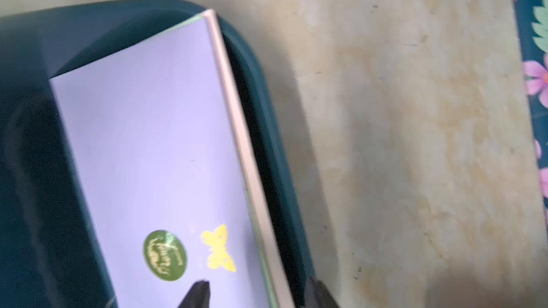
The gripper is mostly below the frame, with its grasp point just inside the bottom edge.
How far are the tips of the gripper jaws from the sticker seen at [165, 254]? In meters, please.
The Euclidean distance from the gripper fingertips to the sticker seen at [165, 254] is 0.068 meters.
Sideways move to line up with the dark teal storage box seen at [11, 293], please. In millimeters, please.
Taken left-right from the claw, the dark teal storage box seen at [11, 293] is located 121 millimeters to the left.
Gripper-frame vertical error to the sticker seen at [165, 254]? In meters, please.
The up/down offset of the sticker seen at [165, 254] from the tool axis, in the gripper frame, is 0.026 meters down.
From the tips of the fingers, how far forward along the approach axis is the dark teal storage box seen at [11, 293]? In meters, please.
Looking down the gripper's axis, the fingertips are behind the dark teal storage box seen at [11, 293] by 0.022 meters.
